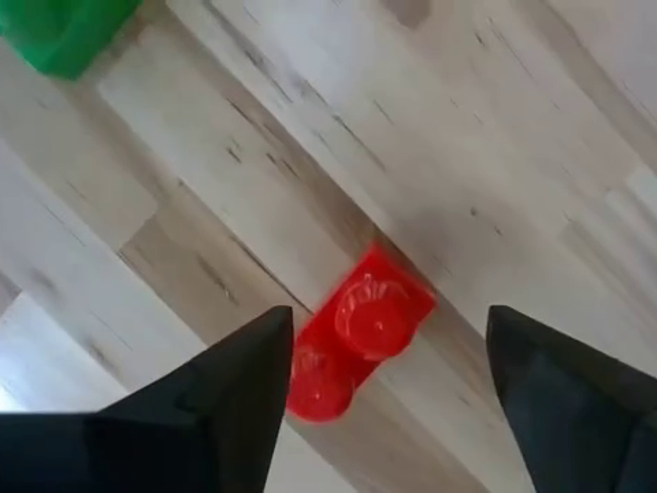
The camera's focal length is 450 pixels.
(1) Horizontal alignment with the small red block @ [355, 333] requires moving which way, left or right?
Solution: left
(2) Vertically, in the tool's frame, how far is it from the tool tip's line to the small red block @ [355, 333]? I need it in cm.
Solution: down by 1.7
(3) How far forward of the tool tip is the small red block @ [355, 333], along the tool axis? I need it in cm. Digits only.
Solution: 2.6
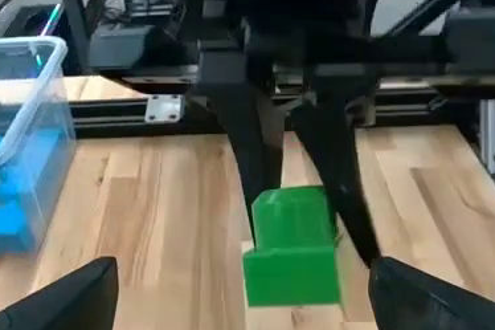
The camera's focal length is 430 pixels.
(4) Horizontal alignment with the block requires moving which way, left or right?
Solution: right
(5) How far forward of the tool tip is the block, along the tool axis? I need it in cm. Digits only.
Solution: 3.8
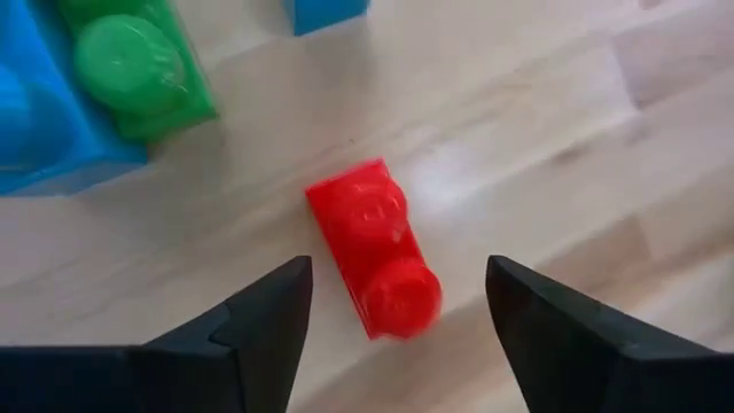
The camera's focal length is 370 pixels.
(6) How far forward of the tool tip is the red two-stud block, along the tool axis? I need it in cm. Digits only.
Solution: 1.3
